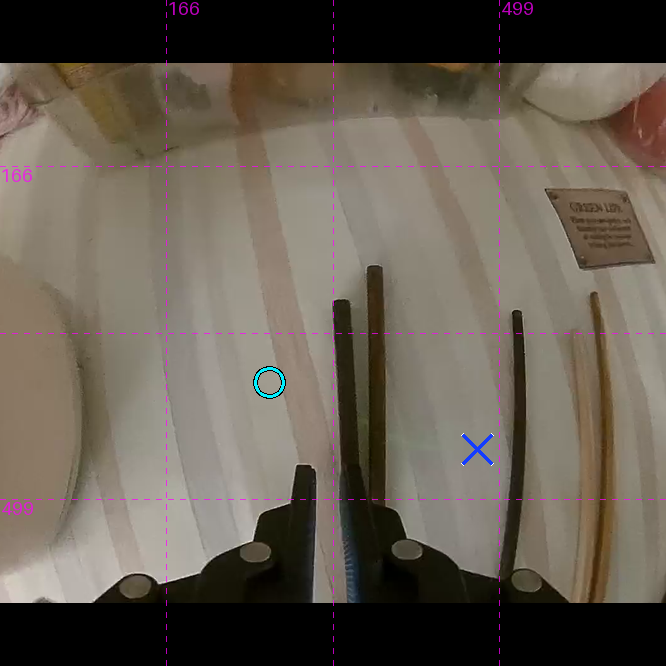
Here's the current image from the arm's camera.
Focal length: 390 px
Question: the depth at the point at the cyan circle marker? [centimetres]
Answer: Maybe 15.4 centimeters.

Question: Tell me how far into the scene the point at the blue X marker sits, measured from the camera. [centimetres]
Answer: 15.9 centimeters, roughly.

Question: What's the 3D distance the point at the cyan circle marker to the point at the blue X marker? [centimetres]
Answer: It comes to 9.6 centimeters.

